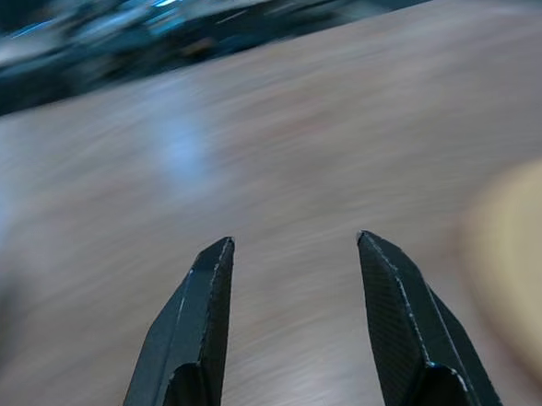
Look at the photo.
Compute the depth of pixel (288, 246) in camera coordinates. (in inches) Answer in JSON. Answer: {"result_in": 8.7}
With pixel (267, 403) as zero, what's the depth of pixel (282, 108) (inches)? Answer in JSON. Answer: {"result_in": 8.1}
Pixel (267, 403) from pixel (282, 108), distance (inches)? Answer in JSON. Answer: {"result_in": 10.6}
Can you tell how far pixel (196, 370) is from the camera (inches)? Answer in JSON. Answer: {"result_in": 2.6}
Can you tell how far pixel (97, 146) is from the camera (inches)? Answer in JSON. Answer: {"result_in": 13.7}
